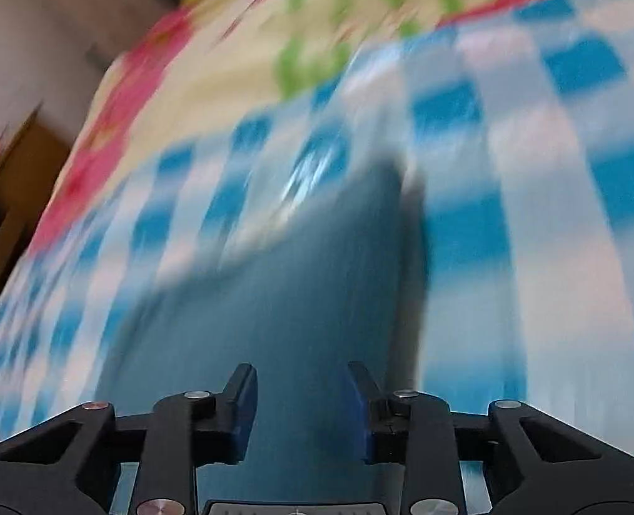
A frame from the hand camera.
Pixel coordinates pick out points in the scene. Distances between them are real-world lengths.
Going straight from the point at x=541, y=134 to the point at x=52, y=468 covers 29 cm.
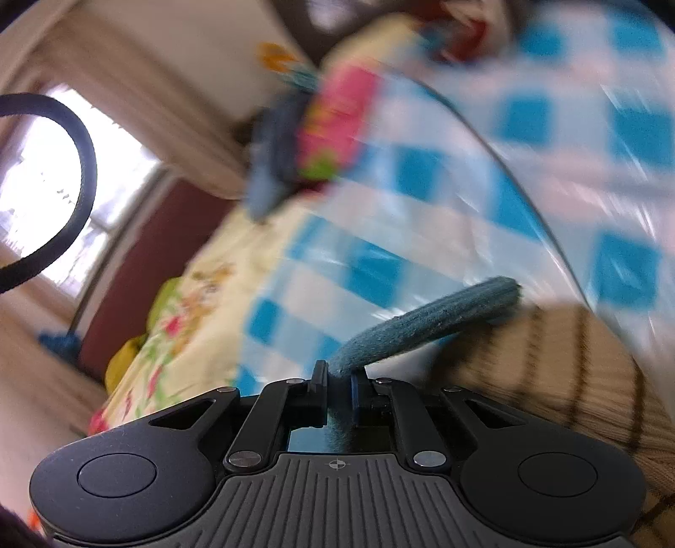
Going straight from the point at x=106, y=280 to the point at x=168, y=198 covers 77 cm.
